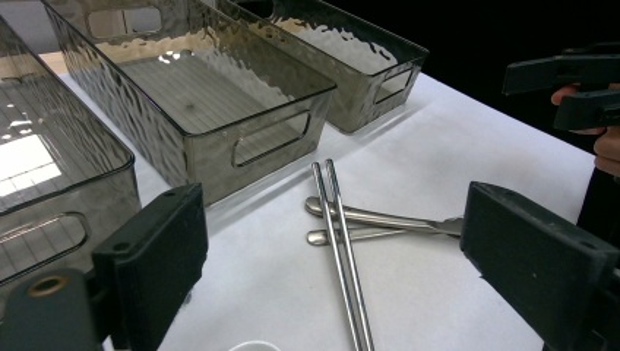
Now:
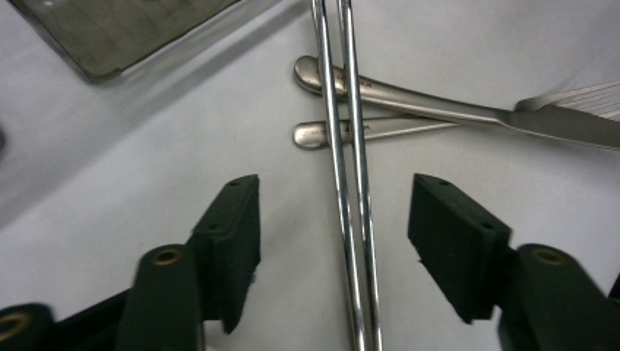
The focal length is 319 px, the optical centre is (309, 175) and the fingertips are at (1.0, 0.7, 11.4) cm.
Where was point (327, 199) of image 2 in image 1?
[329, 273]
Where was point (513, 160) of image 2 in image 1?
[449, 253]
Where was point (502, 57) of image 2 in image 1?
[428, 196]
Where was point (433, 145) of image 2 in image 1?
[394, 244]
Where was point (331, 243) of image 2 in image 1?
[336, 300]
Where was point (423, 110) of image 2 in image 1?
[384, 222]
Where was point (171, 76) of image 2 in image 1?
[237, 207]
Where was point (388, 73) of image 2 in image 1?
[360, 205]
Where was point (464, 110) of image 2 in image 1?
[409, 222]
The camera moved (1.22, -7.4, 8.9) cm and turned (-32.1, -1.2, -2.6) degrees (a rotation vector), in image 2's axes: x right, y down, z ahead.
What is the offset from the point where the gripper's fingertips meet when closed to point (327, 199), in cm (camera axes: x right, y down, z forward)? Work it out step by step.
Match in image 1: (329, 273)
Lens distortion: small
Corrected for the turn = (329, 273) rotated by (32.1, 1.2, 2.6) degrees = (335, 90)
Parallax in y = 90 - 199 = -109 px
Pixels from centre = 90 - 175 = -85 px
Depth = (focal length * move down - pixels from centre * move ahead) / parallax = (319 * (-7.4) - (-85) * 8.9) / (-109) = (-2360.6 - (-756.5)) / (-109) = -1604.1 / (-109) = 14.7 cm
Right of the camera = (x - centre x) * depth / focal length = (327 - 309) * 14.7 / 319 = 0.8 cm
Down from the camera = (y - centre y) * depth / focal length = (199 - 175) * 14.7 / 319 = 1.1 cm
Offset = (right, down, depth) - fingertips = (0.8, 1.1, 14.7) - (1.0, 0.7, 11.4) = (-0.2, 0.4, 3.3) cm
Would the fingertips close on that exact spot? no
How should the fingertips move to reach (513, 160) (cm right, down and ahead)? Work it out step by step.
Match in image 1: (449, 253)
Lens distortion: small
Corrected for the turn = (449, 253) rotated by (32.1, 1.2, 2.6) degrees = (460, 76)
Parallax in y = 76 - 160 = -84 px
Pixels from centre = 76 - 175 = -99 px
Depth = (focal length * move down - pixels from centre * move ahead) / parallax = (319 * (-7.4) - (-99) * 8.9) / (-84) = (-2360.6 - (-881.1)) / (-84) = -1479.5 / (-84) = 17.6 cm
Right of the camera: about 11.4 cm
Down from the camera: about -0.9 cm
Offset = (right, down, depth) - fingertips = (11.4, -0.9, 17.6) - (1.0, 0.7, 11.4) = (10.4, -1.6, 6.2) cm
Would the fingertips close on that exact spot? no
